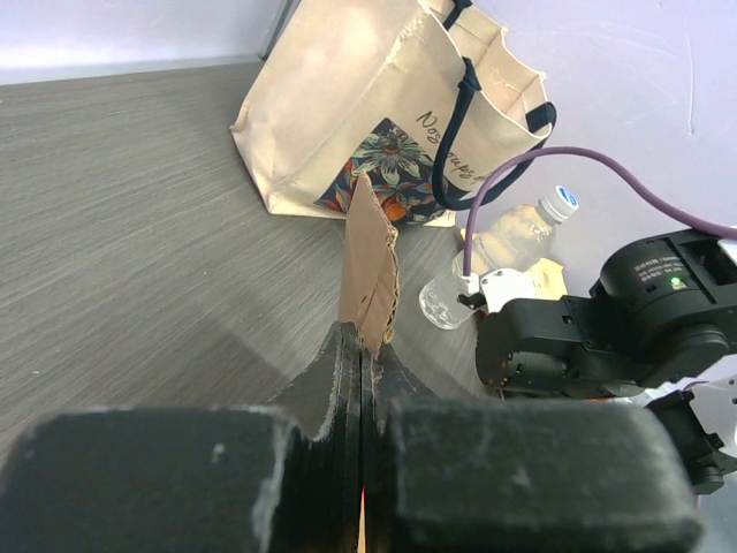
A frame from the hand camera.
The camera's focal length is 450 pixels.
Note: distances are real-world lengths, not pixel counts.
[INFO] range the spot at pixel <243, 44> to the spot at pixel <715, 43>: 66 cm
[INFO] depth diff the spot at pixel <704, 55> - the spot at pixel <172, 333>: 20 cm
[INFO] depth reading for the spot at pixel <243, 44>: 73 cm
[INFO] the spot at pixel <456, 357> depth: 53 cm
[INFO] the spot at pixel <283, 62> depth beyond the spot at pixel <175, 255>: 10 cm
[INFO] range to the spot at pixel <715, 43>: 55 cm
